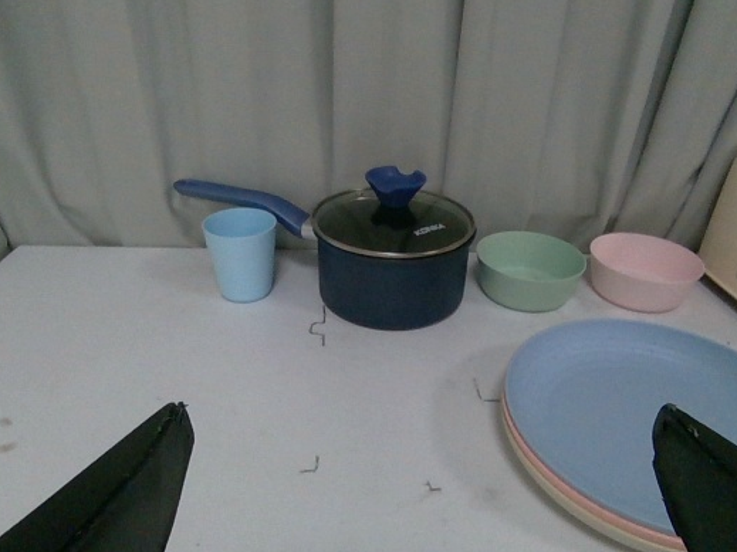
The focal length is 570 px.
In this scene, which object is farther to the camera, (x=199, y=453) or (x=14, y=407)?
(x=14, y=407)

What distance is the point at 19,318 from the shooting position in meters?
0.58

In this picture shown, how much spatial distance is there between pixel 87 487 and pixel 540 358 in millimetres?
453

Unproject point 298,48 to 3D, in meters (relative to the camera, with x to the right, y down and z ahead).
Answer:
(-0.069, -0.226, 0.566)

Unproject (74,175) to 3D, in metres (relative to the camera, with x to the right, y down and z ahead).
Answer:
(-0.337, -0.115, 0.643)

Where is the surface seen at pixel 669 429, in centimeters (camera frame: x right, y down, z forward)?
(5.1, 2.6, 9.6)

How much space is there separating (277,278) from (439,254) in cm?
22.3

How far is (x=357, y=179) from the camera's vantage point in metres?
0.64

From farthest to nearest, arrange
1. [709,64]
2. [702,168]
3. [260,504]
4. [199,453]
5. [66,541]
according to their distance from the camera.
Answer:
[702,168] > [709,64] > [199,453] > [260,504] > [66,541]

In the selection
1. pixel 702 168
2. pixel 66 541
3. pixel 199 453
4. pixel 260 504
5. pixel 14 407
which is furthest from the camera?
pixel 702 168

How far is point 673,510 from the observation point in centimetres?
9.4

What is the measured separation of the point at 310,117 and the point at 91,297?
1.019ft

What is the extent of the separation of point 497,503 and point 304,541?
0.440 feet

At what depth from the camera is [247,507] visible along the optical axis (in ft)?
1.26

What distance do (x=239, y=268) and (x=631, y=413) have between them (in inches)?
15.20

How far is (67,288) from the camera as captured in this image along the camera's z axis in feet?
2.07

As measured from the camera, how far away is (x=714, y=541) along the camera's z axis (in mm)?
85

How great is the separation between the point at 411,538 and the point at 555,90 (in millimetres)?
465

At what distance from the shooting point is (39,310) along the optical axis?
0.59m

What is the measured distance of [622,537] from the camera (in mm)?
344

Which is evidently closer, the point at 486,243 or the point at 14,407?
the point at 14,407

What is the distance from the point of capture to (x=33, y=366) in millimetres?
515
